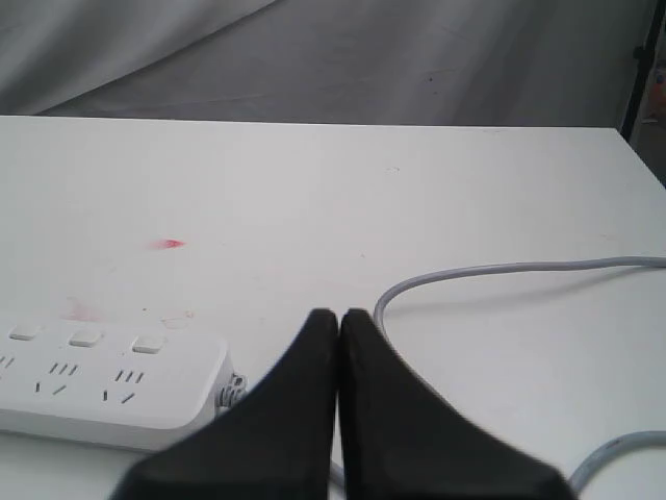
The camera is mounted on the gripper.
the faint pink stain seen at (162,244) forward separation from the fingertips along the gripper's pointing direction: 33.3 centimeters
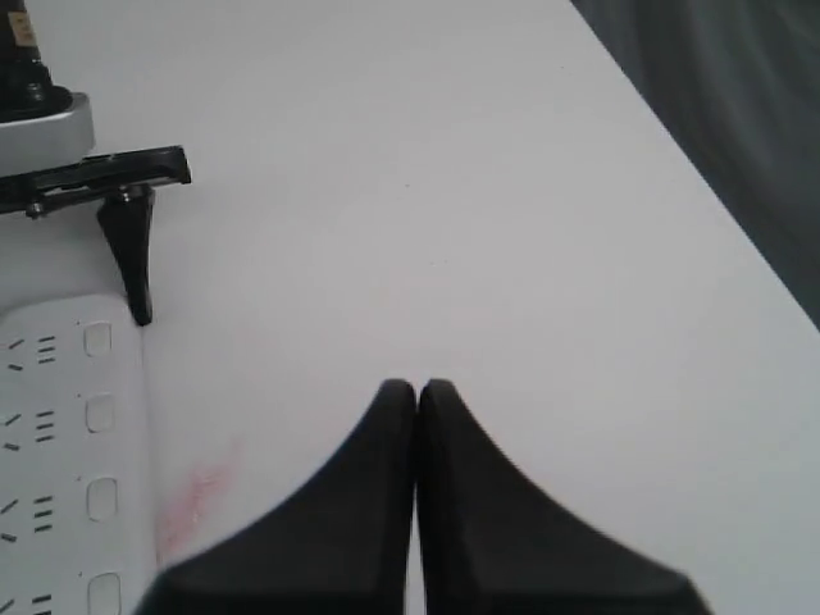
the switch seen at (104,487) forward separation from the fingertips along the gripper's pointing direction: 14.3 centimeters
